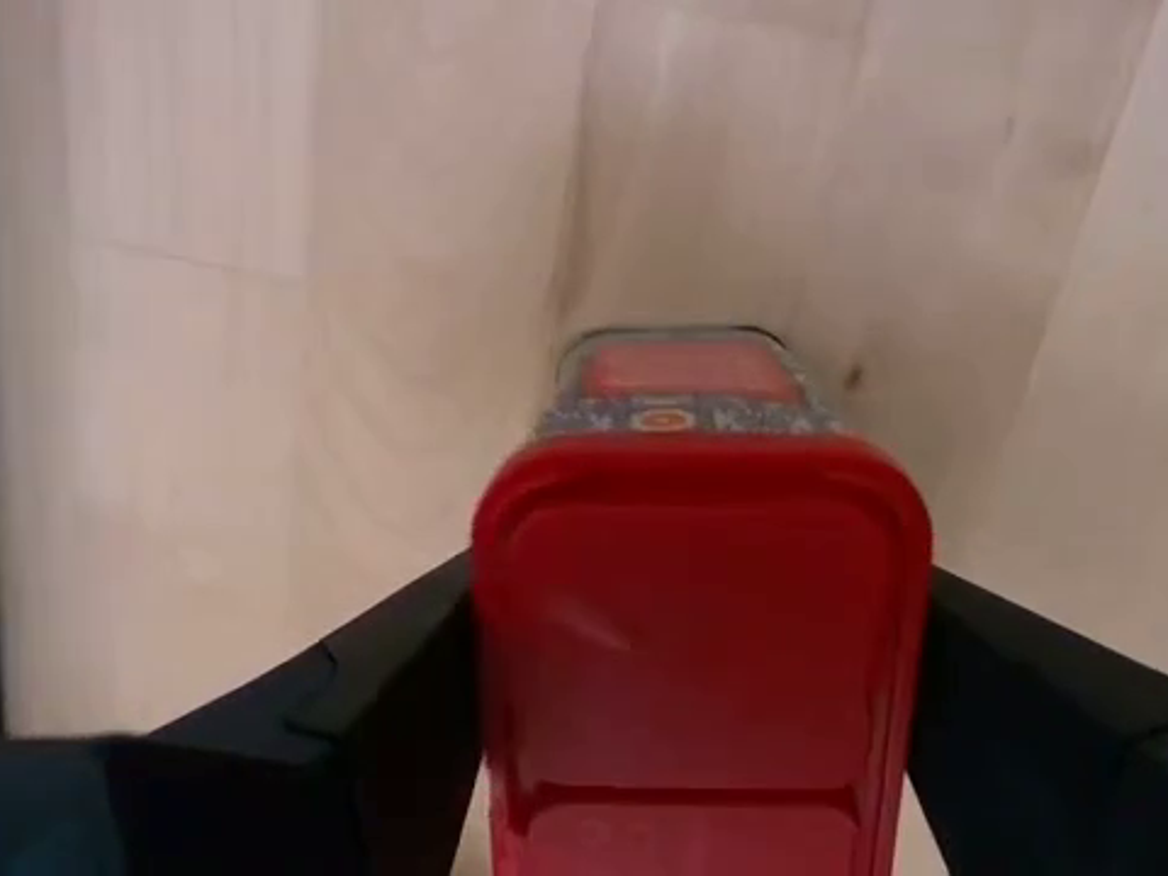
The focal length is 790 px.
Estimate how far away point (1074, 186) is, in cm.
13.6
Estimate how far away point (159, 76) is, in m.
0.138
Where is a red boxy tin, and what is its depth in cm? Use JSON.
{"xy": [704, 531], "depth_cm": 7.6}
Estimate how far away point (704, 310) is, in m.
0.146
